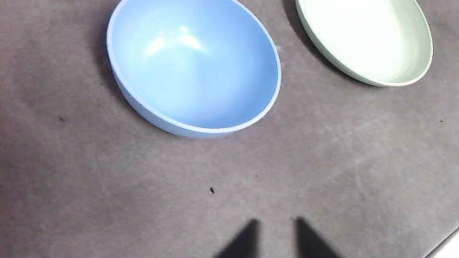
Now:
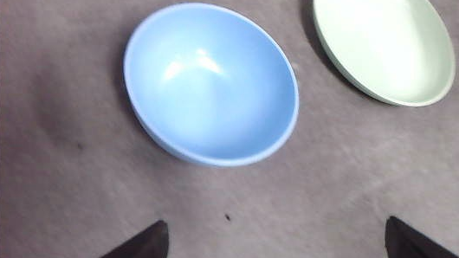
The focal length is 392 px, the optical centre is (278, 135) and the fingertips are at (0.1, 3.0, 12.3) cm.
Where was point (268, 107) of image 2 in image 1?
[252, 83]
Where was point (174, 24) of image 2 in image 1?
[157, 0]
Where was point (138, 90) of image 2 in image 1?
[122, 62]
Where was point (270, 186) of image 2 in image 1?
[254, 161]
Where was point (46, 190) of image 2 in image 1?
[27, 161]
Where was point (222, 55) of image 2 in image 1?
[205, 33]
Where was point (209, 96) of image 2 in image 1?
[191, 72]
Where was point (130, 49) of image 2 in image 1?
[113, 21]
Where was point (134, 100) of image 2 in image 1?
[118, 71]
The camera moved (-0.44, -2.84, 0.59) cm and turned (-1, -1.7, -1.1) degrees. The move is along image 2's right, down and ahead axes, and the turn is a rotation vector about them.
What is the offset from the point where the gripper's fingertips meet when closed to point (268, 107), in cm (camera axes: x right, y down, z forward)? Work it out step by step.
In image 1: (252, 83)
Lens distortion: small
Corrected for the turn = (252, 83) rotated by (1, 1.7, 1.1) degrees = (265, 76)
Parallax in y = 76 - 107 = -31 px
Pixels from centre = 76 - 135 = -59 px
Depth = (focal length * move down - pixels from centre * move ahead) / parallax = (392 * (-2.84) - (-59) * 0.59) / (-31) = (-1113.28 - (-34.81)) / (-31) = -1078.47 / (-31) = 34.8 cm
Right of the camera = (x - centre x) * depth / focal length = (268 - 278) * 34.8 / 392 = -0.9 cm
Down from the camera = (y - centre y) * depth / focal length = (107 - 135) * 34.8 / 392 = -2.5 cm
Offset = (right, down, depth) - fingertips = (-0.9, -2.5, 34.8) - (0.1, 3.0, 12.3) = (-1.0, -5.5, 22.5) cm
Between the fingers? no
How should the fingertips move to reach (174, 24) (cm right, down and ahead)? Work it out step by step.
In image 1: (157, 0)
Lens distortion: small
Corrected for the turn = (157, 0) rotated by (1, 1.7, 1.1) degrees = (172, -9)
Parallax in y = -9 - 24 = -33 px
Pixels from centre = -9 - 135 = -144 px
Depth = (focal length * move down - pixels from centre * move ahead) / parallax = (392 * (-2.84) - (-144) * 0.59) / (-33) = (-1113.28 - (-84.96)) / (-33) = -1028.32 / (-33) = 31.2 cm
Right of the camera = (x - centre x) * depth / focal length = (174 - 278) * 31.2 / 392 = -8.3 cm
Down from the camera = (y - centre y) * depth / focal length = (24 - 135) * 31.2 / 392 = -8.8 cm
Offset = (right, down, depth) - fingertips = (-8.3, -8.8, 31.2) - (0.1, 3.0, 12.3) = (-8.4, -11.8, 18.9) cm
Between the fingers? no
